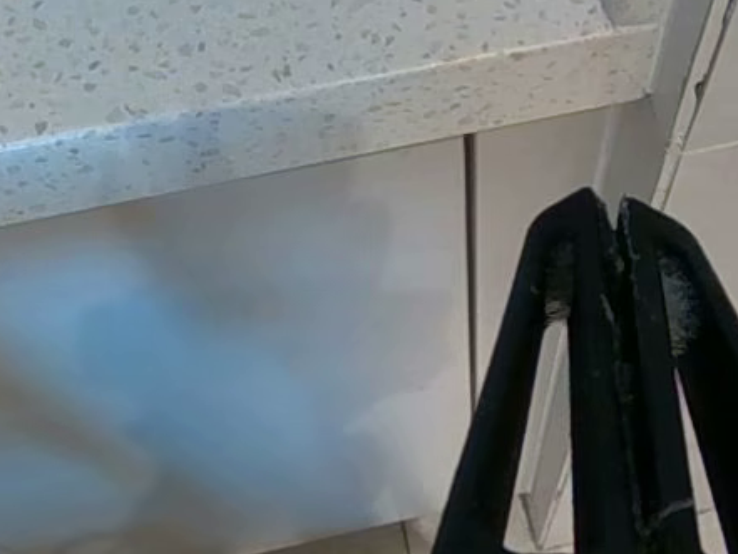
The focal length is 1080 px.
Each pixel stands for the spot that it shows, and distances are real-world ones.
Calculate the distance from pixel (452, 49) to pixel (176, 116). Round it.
About 8 centimeters.

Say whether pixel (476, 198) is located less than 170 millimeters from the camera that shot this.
No.

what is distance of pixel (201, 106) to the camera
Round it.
About 31 centimeters.

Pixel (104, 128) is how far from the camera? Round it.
About 31 centimeters.

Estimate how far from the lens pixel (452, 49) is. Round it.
About 31 centimeters.

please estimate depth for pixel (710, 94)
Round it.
About 31 centimeters.

